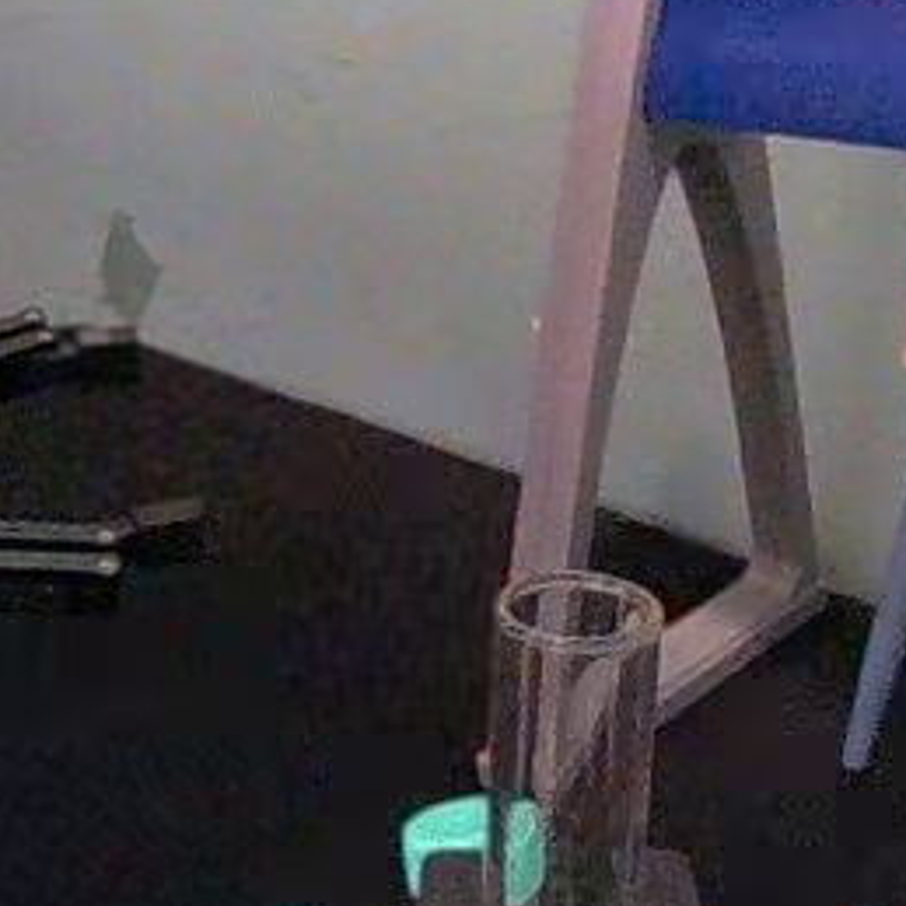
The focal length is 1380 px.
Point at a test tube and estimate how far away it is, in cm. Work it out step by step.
Position in the image: (575, 855)
Edge pixels: (487, 868), (637, 875)
Span in pixels = √((637 − 487)² + (875 − 868)²) = 150 px
Actual span ≈ 1.5 cm
Depth = focal length × actual span / span in pixels = 1380 × 1.5 / 150 = 13.8 cm
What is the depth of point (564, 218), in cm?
39.2
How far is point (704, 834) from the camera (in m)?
0.41
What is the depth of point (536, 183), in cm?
59.1
